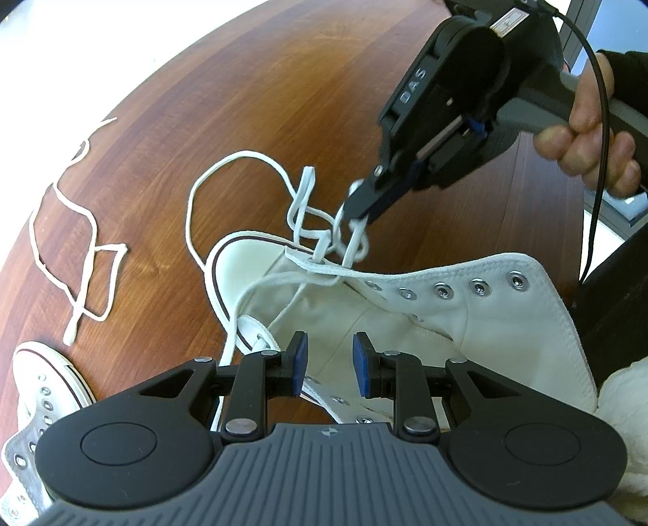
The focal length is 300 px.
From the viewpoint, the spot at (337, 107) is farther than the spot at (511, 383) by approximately 25.5 cm.
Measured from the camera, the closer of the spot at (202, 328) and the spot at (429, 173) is the spot at (429, 173).
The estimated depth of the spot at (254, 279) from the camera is 20.0 cm.
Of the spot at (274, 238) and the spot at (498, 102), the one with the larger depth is the spot at (274, 238).
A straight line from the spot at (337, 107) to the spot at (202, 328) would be 28.3 cm long.
